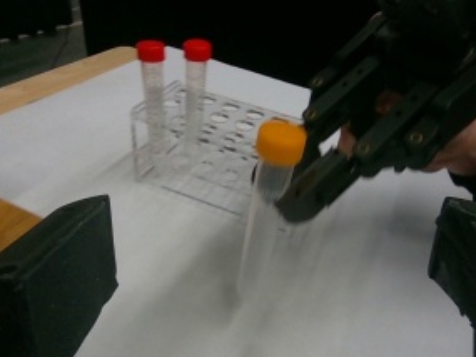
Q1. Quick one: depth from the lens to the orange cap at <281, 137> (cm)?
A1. 14.8 cm

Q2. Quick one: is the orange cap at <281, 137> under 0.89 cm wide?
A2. No

